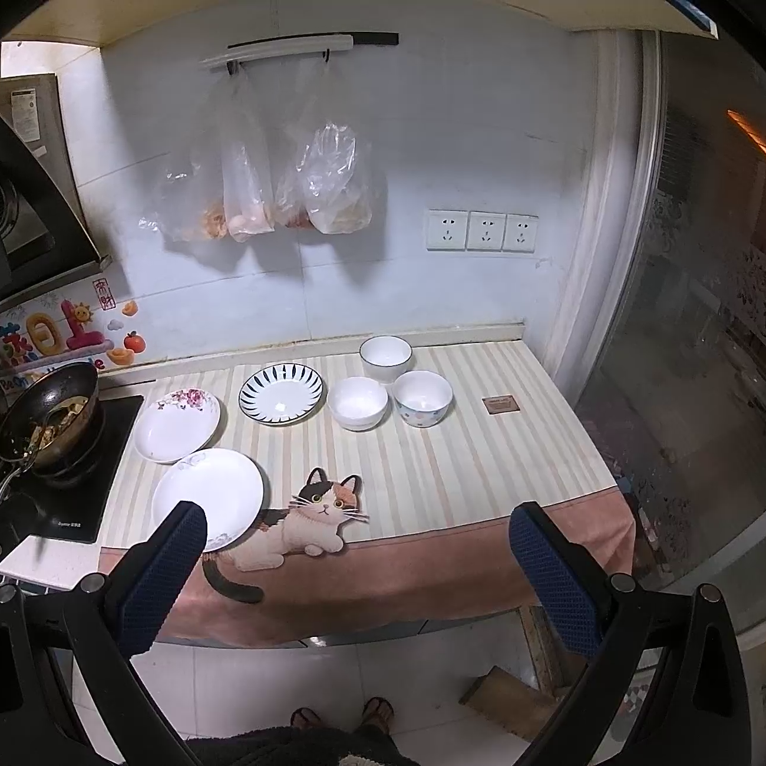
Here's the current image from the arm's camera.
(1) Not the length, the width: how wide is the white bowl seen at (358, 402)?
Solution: About 11.9 cm.
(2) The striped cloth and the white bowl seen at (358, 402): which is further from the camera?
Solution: The white bowl.
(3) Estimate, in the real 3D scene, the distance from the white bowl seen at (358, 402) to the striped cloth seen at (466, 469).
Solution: About 25.4 cm.
